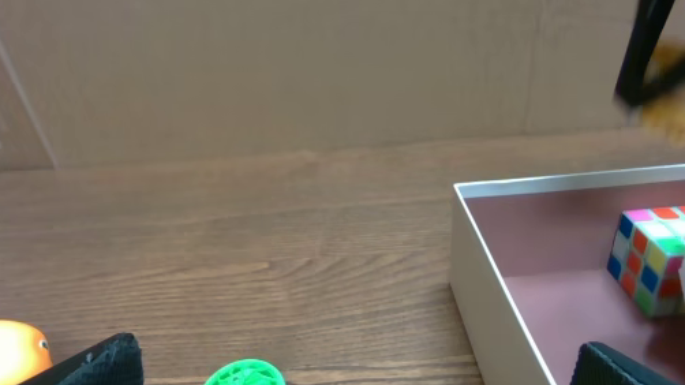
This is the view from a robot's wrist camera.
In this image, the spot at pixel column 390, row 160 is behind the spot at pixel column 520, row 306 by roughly nine inches.
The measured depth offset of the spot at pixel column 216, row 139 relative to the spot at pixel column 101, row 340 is eleven inches.
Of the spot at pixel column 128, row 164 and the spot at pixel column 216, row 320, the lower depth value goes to the spot at pixel column 216, row 320.
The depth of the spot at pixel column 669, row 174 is twelve inches.
